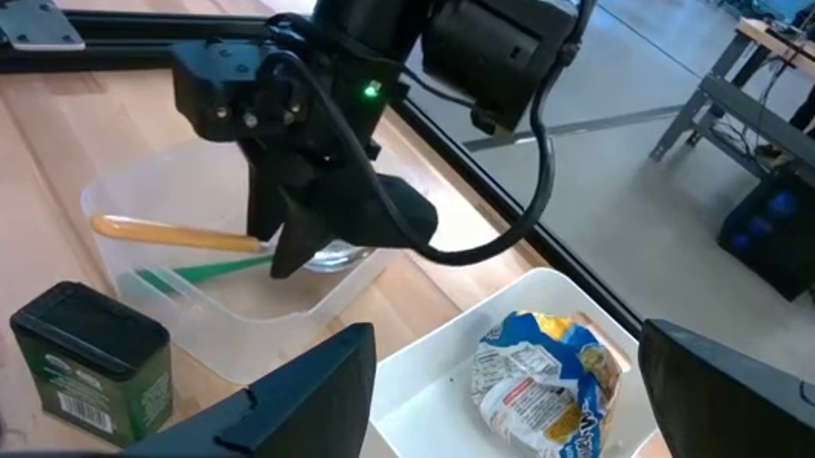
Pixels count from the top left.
If the arm reached for the image centre instead of the crumpled food packet @ (538, 394), which way would it need to shift to reach the crumpled food packet @ (538, 394), left or right?
=> right
Sharing only one half of the picture, left or right, which half would mostly show the crumpled food packet @ (538, 394)?
=> right
